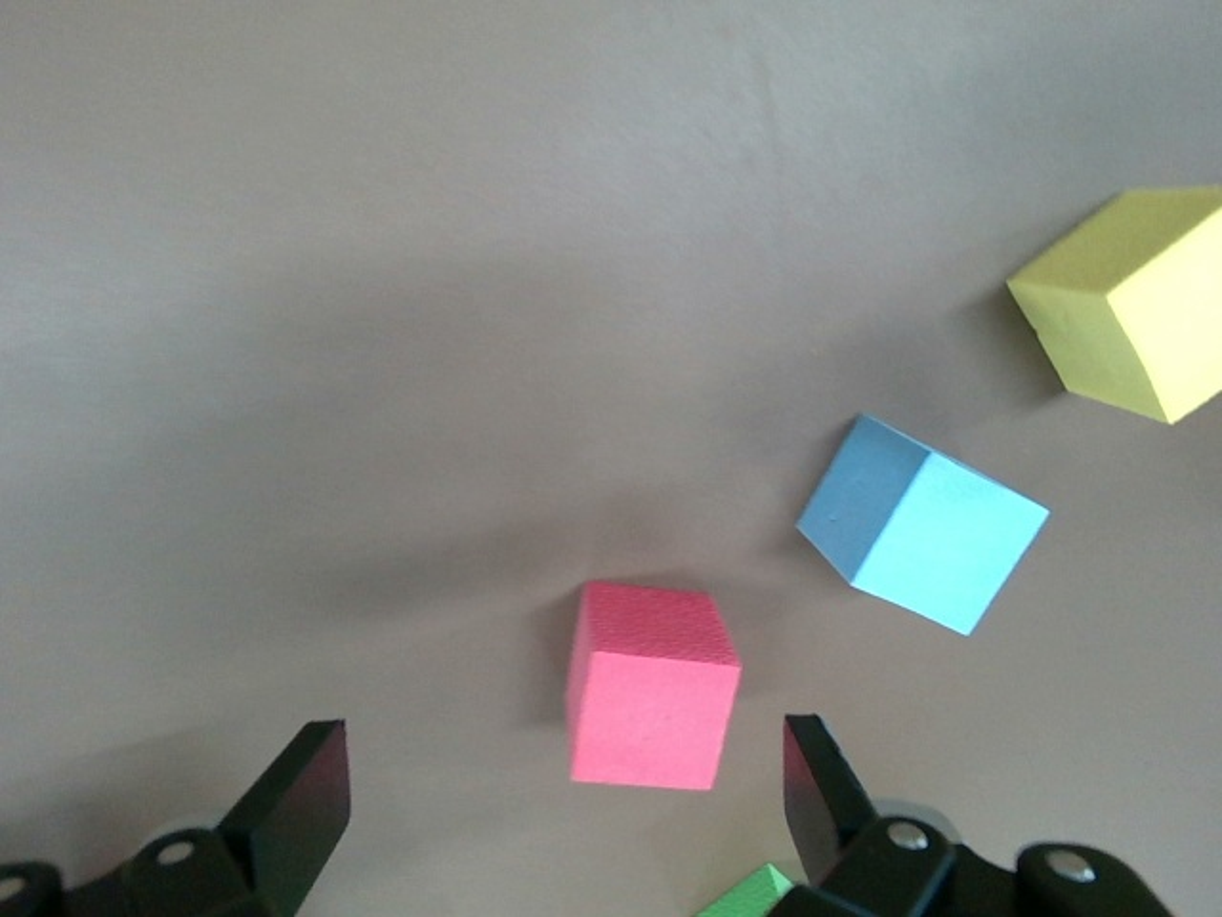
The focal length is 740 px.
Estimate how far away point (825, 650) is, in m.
0.362
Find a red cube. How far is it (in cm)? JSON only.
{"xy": [652, 682], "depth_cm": 28.9}
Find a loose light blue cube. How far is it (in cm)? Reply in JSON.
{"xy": [921, 526], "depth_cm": 27.8}
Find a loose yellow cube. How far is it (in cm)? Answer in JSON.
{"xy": [1131, 298], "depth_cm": 25.8}
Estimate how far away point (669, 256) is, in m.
0.298
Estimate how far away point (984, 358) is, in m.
0.323
